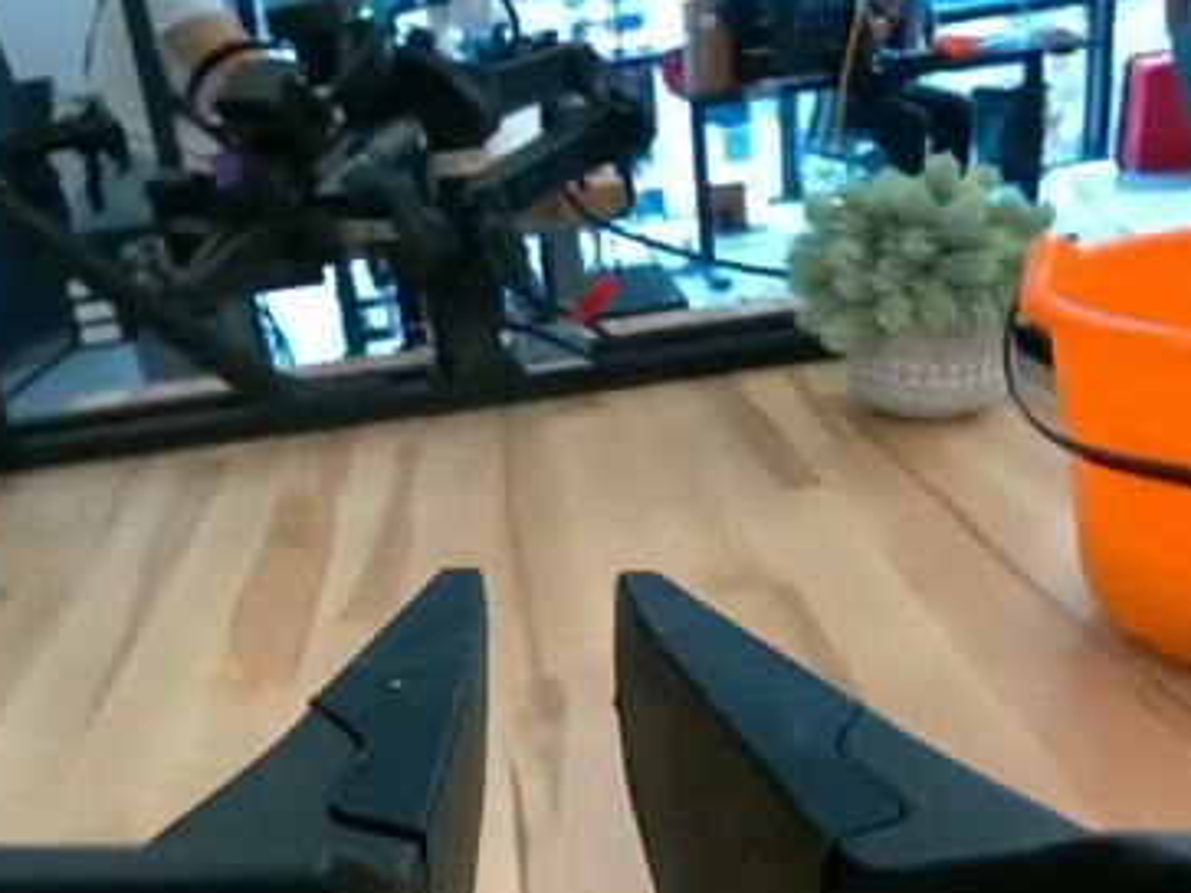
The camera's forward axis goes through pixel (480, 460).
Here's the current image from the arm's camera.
Using the camera axes x right, y down, z forward, what are the x, y, z coordinates of the fuzzy plant in mm?
(236, -110, 571)
